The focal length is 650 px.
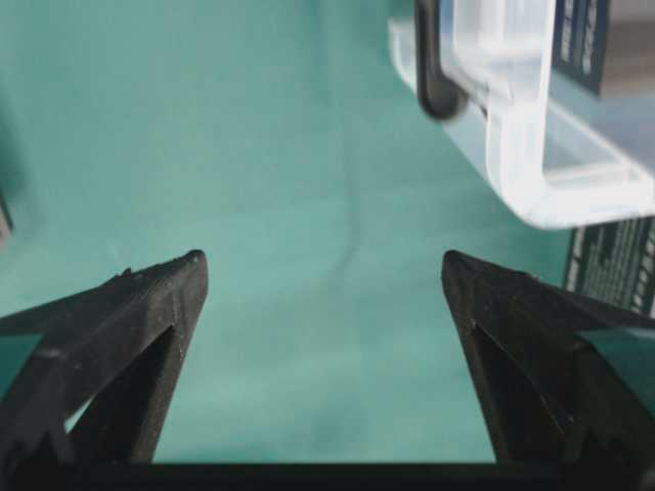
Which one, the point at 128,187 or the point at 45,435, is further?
the point at 128,187

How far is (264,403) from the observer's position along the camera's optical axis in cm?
44.5

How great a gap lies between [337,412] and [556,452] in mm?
350

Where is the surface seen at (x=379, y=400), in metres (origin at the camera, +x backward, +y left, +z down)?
(-0.461, -0.043, 0.112)

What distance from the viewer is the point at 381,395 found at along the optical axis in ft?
1.506

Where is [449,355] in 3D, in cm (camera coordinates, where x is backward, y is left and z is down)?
(-45.1, -9.1, 7.9)

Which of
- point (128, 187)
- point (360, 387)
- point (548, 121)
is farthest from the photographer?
point (360, 387)

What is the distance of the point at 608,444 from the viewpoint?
0.088 m

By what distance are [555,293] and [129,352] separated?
0.262 ft

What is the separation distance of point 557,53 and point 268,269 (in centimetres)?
20.0

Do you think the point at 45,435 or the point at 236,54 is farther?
the point at 236,54

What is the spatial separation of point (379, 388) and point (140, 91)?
0.256 meters

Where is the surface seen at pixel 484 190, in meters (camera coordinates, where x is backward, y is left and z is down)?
(-0.390, -0.100, -0.030)

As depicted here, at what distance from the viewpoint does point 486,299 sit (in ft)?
0.424

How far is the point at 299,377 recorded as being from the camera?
43.9cm

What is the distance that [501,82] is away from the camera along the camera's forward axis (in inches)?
7.64

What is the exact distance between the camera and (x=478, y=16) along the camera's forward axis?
0.188 metres

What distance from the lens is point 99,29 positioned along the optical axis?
12.24 inches

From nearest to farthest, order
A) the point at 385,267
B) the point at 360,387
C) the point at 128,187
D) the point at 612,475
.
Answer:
the point at 612,475, the point at 128,187, the point at 385,267, the point at 360,387

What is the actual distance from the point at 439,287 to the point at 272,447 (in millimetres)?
167

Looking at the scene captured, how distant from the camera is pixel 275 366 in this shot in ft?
1.415

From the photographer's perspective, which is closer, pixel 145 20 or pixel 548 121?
pixel 548 121

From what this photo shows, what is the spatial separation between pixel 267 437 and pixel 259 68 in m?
0.260
